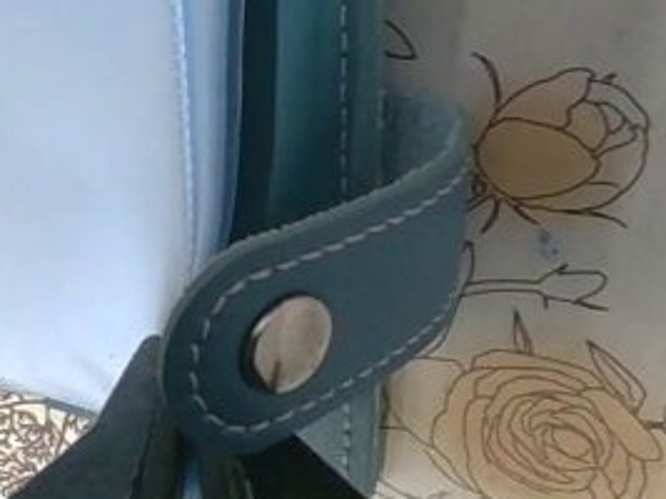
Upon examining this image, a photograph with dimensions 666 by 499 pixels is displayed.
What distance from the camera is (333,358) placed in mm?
103

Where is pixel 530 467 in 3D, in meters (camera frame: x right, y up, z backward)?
(0.025, -0.028, -0.143)

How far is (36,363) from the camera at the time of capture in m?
0.166

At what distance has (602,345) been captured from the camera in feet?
0.431

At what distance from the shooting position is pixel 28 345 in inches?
6.50

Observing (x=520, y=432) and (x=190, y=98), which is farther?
(x=520, y=432)

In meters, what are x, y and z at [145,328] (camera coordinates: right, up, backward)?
(-0.026, -0.011, -0.149)

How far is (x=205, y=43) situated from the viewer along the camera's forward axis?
11.6cm

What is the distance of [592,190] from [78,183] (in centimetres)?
6.5

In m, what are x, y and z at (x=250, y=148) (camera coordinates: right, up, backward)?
(-0.010, 0.012, -0.123)

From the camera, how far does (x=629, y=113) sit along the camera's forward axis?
0.118m

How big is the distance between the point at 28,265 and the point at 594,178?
0.266 feet

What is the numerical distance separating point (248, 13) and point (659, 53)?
0.140 feet

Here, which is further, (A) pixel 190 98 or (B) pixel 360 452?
(B) pixel 360 452

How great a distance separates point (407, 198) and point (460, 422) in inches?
2.00

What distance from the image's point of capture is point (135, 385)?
12.0 centimetres

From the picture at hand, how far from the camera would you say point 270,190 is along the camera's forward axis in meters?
0.123

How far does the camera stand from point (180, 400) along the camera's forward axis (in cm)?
9.3

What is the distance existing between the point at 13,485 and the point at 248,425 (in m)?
0.111

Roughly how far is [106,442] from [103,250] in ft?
0.162
